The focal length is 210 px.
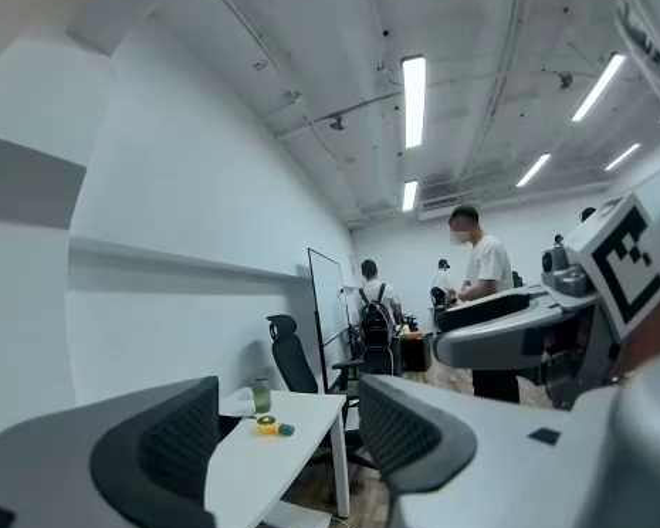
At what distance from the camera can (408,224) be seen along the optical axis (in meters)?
5.193

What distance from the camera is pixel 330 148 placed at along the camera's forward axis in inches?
113.90

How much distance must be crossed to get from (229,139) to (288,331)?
1.428 metres

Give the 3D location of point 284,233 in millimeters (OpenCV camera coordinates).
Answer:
(-396, -273, 1853)

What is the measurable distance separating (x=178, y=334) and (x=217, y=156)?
108.4 centimetres

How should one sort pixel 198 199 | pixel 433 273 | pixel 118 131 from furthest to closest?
pixel 433 273 → pixel 198 199 → pixel 118 131

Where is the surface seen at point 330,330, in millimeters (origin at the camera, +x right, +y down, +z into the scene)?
(10, 639, 2031)

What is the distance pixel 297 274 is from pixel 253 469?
157.3cm

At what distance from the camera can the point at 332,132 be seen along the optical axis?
8.559 ft

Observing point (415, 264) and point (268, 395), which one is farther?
point (415, 264)

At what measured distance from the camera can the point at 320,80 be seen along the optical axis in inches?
68.37

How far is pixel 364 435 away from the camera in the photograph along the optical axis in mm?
80

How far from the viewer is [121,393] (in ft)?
1.599

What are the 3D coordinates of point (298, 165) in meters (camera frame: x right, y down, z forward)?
(-0.392, -1.351, 2.770)

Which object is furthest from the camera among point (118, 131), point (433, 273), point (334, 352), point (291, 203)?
point (433, 273)

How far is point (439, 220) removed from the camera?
510.6 centimetres

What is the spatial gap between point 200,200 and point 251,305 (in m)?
0.795

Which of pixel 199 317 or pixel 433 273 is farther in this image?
pixel 433 273

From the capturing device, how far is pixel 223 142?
124.8 cm

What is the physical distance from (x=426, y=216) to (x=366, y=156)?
249.5 cm

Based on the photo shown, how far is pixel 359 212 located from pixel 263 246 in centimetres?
361.1

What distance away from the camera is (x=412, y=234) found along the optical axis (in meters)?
5.120

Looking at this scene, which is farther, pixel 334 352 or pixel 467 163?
pixel 467 163
